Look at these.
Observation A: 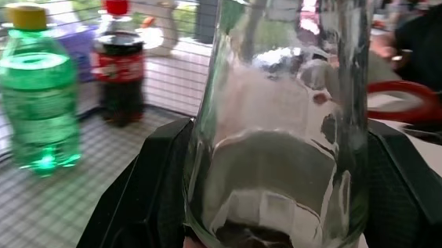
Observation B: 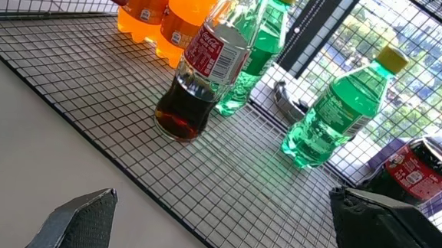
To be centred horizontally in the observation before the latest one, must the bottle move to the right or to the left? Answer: right
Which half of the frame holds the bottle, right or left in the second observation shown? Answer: right
